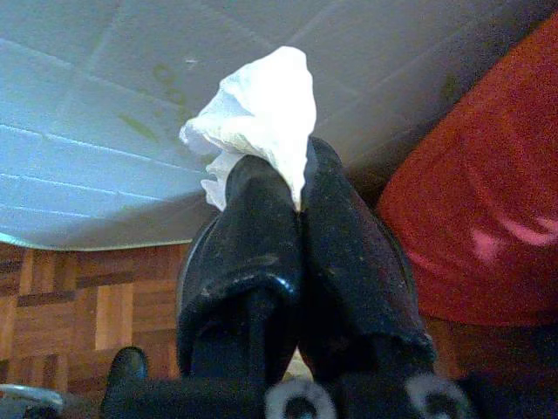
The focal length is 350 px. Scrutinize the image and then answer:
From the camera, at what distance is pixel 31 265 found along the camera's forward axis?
0.701 meters

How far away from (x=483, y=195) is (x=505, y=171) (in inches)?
1.42

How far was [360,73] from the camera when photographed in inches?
11.24

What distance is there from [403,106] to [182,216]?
0.378 m

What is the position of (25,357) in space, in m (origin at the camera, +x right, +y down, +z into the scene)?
(-0.462, 0.276, 0.655)

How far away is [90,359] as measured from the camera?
0.654 m

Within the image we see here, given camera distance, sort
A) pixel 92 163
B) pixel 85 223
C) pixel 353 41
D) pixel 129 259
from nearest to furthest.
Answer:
1. pixel 353 41
2. pixel 92 163
3. pixel 85 223
4. pixel 129 259

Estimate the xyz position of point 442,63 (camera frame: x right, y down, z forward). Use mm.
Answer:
(136, -117, 282)

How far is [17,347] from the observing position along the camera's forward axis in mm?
661

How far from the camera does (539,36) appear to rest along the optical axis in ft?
0.656

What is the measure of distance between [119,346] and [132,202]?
0.326 metres

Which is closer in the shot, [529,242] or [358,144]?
[529,242]

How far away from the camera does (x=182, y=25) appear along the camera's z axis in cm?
21.9

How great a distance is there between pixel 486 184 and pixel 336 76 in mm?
143

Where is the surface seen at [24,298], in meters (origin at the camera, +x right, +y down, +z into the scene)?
(-0.486, 0.174, 0.685)

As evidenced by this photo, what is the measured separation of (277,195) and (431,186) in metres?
0.299

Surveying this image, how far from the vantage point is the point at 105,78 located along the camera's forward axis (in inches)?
10.04

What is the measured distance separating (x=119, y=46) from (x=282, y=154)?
0.213 metres

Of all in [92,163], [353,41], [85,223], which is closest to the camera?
[353,41]

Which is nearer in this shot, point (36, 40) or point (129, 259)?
point (36, 40)

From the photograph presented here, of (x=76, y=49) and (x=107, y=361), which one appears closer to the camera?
(x=76, y=49)

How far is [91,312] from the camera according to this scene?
26.66 inches

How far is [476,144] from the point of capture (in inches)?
9.82
